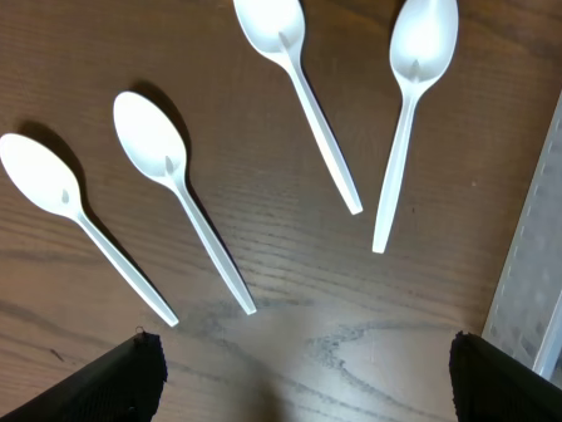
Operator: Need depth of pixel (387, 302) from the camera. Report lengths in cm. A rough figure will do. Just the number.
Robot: 28
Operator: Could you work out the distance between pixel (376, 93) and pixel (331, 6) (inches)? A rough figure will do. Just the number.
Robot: 2
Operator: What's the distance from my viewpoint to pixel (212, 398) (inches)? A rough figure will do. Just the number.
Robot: 12
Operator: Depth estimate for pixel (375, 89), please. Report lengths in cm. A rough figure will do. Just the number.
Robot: 25
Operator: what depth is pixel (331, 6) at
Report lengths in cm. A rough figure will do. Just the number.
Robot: 25
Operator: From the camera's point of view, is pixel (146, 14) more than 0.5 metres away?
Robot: no
